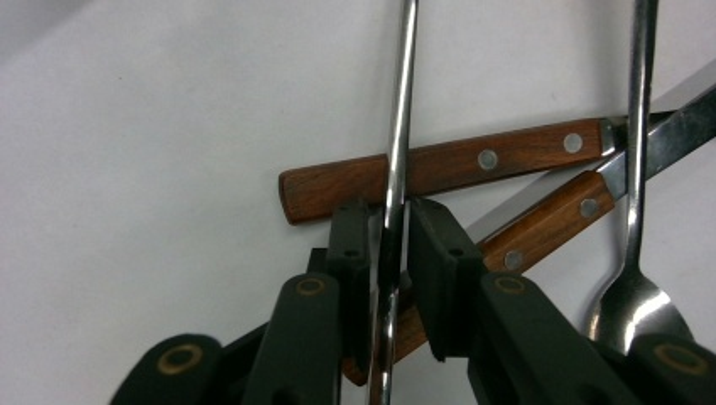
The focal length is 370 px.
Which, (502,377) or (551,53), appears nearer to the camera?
(502,377)

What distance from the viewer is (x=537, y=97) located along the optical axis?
11.6 cm

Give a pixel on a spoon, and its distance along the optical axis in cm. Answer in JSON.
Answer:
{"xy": [635, 304], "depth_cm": 11.9}

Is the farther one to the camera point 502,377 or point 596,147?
point 596,147

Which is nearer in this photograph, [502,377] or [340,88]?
[502,377]

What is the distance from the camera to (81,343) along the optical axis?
11.2cm

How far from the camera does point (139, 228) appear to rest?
11.1 centimetres

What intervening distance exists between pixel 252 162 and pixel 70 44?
63 millimetres

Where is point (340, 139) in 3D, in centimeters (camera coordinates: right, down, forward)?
(-0.5, -2.0, 11.3)

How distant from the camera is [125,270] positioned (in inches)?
4.39

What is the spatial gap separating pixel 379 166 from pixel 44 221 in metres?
0.102

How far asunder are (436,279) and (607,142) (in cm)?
8.1

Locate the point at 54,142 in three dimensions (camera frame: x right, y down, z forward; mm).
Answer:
(-90, -18, 108)

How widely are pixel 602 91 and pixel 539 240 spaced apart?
0.177 feet

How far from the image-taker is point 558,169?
116 mm

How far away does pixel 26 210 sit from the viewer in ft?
0.356

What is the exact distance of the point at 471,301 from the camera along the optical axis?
0.234ft

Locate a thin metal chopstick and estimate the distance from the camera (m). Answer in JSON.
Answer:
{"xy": [399, 127], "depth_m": 0.108}

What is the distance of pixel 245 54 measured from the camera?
110mm
